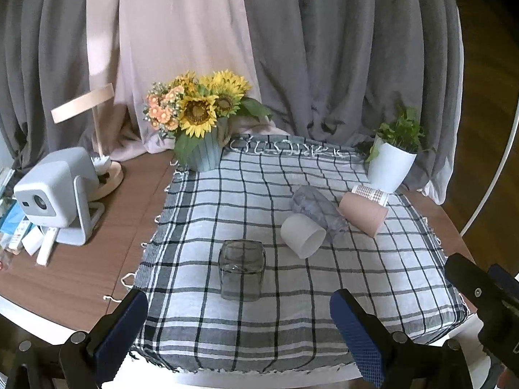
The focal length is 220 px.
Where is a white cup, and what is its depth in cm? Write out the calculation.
Position in the image: (302, 234)
Endpoints: (289, 247), (314, 222)
Size in the image = sqrt((314 - 289)^2 + (247 - 222)^2) = 35 px
True size ≈ 6.3 cm
Distance = focal length * true size / size in the image = 220 * 6.3 / 35 = 39.6 cm
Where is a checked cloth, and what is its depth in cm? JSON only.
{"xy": [191, 330], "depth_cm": 30.5}
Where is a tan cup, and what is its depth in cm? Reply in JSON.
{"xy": [366, 214], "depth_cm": 41.9}
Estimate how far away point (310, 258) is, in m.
0.402
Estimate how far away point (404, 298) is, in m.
0.329
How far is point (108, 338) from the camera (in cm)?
6.6
